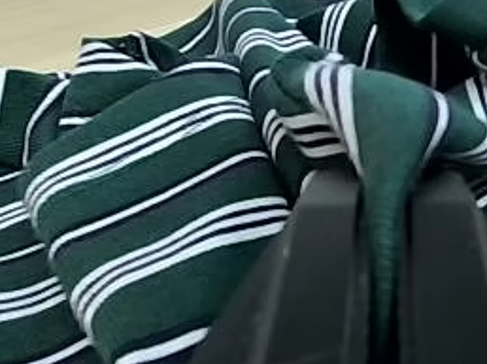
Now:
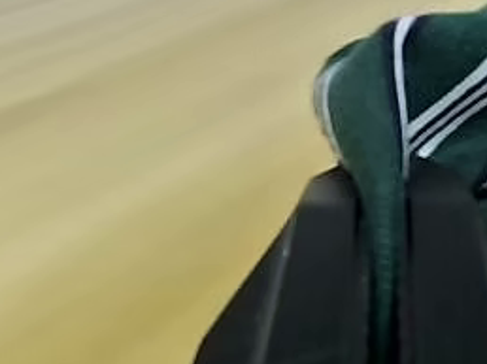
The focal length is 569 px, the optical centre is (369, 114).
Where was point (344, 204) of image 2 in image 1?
on the gripper
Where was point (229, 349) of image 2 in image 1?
on the gripper
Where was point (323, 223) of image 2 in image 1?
on the gripper
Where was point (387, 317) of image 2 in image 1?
on the gripper
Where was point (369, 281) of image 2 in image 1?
on the gripper
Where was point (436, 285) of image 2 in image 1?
on the gripper
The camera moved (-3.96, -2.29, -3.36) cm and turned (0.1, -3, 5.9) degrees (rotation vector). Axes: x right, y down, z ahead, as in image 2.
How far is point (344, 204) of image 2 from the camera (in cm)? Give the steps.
In image 1: it moves with the camera, so can't triangulate
Depth ≈ 7.3 cm
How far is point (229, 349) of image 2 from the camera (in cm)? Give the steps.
In image 1: it moves with the camera, so can't triangulate
Depth ≈ 6.1 cm
